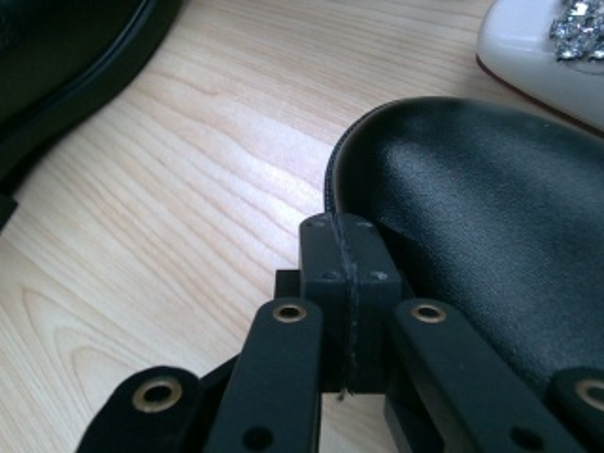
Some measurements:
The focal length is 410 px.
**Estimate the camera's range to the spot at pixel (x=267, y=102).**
190 millimeters.

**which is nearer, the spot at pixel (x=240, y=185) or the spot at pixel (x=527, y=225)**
The spot at pixel (x=527, y=225), by the look of it.

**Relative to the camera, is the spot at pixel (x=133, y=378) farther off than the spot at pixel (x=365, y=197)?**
no

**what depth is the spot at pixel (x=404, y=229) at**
Depth: 97 millimeters.

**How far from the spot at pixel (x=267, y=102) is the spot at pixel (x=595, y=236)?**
Best guess: 142 millimeters.

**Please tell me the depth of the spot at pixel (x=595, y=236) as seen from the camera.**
About 87 millimeters from the camera.

